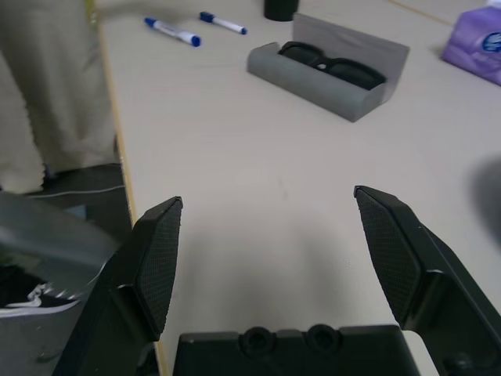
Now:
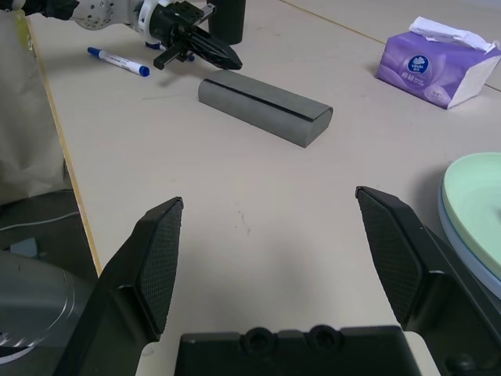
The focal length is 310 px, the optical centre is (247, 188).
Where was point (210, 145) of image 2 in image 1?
[254, 113]
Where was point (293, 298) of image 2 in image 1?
[326, 266]
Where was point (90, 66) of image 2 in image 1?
[145, 35]
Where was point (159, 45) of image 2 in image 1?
[212, 17]
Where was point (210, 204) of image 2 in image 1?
[248, 167]
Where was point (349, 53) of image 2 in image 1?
[412, 34]
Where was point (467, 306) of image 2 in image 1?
on the gripper
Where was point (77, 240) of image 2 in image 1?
[121, 211]
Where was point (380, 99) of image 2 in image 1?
[444, 81]
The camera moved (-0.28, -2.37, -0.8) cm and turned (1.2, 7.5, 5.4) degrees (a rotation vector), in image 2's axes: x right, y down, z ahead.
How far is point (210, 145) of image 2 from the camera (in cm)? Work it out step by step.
Match in image 1: (254, 113)
Lens distortion: small
Without the rotation = (254, 113) rotated by (-1.2, -7.5, -5.4) degrees = (207, 121)
Shift in y = 121 − 145 = -24 px
Pixels from centre = 121 − 188 = -67 px
Depth = (focal length × move down − pixels from centre × move ahead) ÷ shift = (310 × (-2.37) − (-67) × (-0.8)) ÷ (-24) = (-734.7 − 53.6) ÷ (-24) = -788.3 ÷ (-24) = 32.8 cm
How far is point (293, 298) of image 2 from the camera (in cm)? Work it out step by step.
Match in image 1: (326, 266)
Lens distortion: small
Without the rotation = (326, 266) rotated by (-1.2, -7.5, -5.4) degrees = (291, 265)
Shift in y = 265 − 298 = -33 px
Pixels from centre = 265 − 188 = 77 px
Depth = (focal length × move down − pixels from centre × move ahead) ÷ shift = (310 × (-2.37) − 77 × (-0.8)) ÷ (-33) = (-734.7 − (-61.6)) ÷ (-33) = -673.1 ÷ (-33) = 20.4 cm
